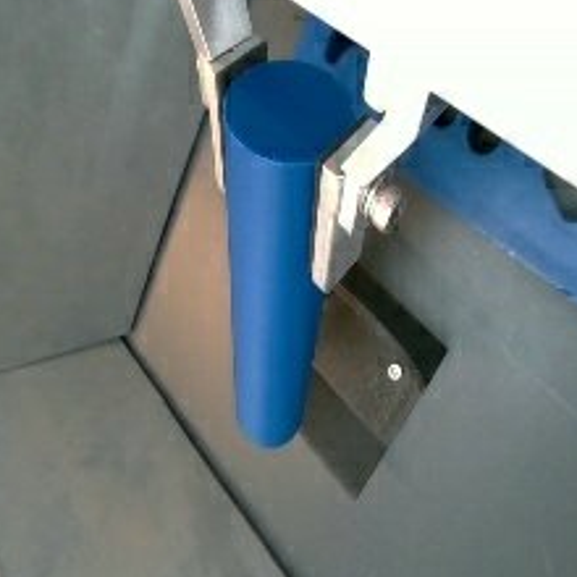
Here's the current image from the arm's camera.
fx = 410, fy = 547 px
**For this image, determine the depth of point 234,77. Give it in inches.**
5.1

**For the log: distance between point 234,77 and point 499,334 in inches?**
9.6

**Which is the closer of the two, point 116,166 or point 337,156?**
point 337,156

**Please tell me the depth of point 557,145 as seen from the camera. Give it in inches.**
2.6

